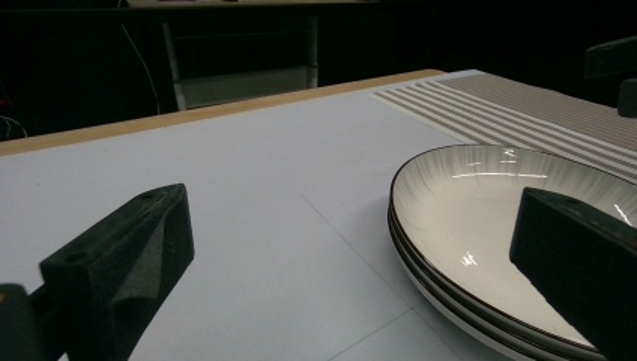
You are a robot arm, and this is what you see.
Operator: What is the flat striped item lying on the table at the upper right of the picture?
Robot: A placemat
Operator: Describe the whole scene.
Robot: A stack of pale plates with dark rims sits on the right side of a white-covered table, in front of a striped mat. Dark gripper fingers show at the left and right of the view. The background beyond the table is mostly dark, with a grey frame-like object standing in it.
Operator: How far back from the lens is the plates near (472,197), in cm? Just the number.
Robot: 26.7
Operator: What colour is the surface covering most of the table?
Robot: White
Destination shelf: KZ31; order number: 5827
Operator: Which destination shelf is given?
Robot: The destination shelf is KZ31.
